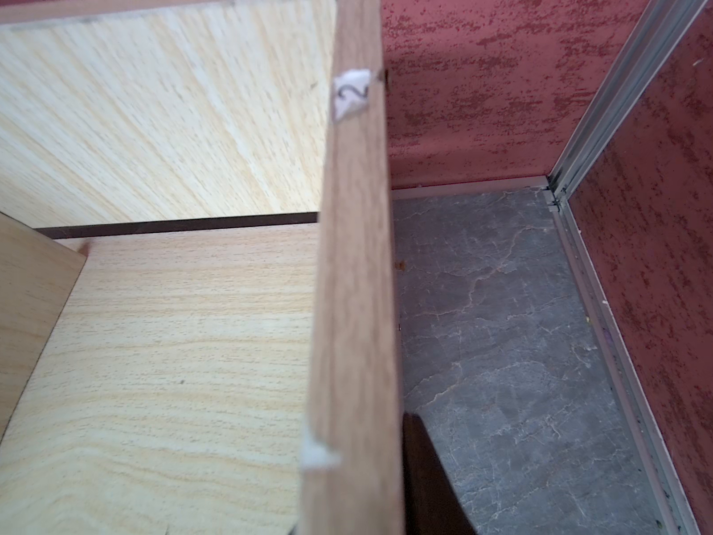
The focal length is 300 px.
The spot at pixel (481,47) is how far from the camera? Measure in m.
0.324m.
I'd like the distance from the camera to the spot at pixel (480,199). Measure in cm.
46.6cm.
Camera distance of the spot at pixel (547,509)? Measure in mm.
305mm.
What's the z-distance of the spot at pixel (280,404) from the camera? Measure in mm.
144mm.
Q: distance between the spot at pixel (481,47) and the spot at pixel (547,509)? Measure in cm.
47.3cm.
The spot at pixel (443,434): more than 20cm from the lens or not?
Yes.
